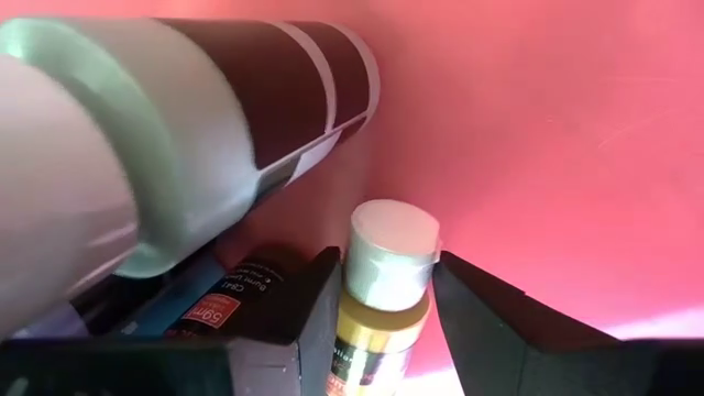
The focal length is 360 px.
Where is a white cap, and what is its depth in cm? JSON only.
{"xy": [394, 238], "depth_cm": 9.6}
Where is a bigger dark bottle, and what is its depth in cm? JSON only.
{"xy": [221, 311], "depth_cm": 10.9}
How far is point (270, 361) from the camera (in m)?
0.046
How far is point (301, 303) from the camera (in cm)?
7.1
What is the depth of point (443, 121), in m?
0.101
